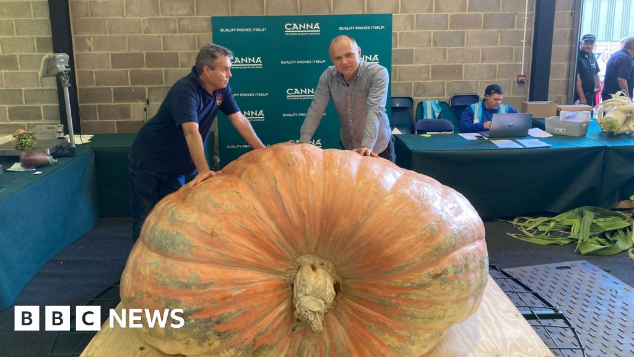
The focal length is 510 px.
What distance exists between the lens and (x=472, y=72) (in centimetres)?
564

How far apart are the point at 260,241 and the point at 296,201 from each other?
134 mm

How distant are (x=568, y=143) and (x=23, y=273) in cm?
397

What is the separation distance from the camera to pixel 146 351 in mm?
1385

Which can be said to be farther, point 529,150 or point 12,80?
point 12,80

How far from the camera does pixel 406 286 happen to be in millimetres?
1233

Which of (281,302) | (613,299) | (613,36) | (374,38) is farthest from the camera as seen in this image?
(613,36)

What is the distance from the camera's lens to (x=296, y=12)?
5344mm

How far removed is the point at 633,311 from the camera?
2633 millimetres

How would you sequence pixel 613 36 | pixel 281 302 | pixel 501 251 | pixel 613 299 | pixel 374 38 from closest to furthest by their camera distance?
pixel 281 302
pixel 613 299
pixel 501 251
pixel 374 38
pixel 613 36

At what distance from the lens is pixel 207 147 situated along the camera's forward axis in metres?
4.67

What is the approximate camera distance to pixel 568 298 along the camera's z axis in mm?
2787

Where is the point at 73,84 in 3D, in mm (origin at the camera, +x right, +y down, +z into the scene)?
(-2614, -1006, 5441)

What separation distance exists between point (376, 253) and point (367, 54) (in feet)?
13.0

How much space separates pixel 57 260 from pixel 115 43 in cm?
278

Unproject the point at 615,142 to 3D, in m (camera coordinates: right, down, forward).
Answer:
(2.36, -0.28, 4.00)

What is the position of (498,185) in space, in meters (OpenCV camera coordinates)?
(1.43, 0.06, 3.99)

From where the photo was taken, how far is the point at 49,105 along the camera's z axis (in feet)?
17.9

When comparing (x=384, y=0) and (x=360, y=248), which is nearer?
(x=360, y=248)

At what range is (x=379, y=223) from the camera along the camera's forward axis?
49.4 inches

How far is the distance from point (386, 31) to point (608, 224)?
258cm

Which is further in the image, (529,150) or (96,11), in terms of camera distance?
(96,11)

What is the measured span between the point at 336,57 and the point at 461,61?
3134 mm
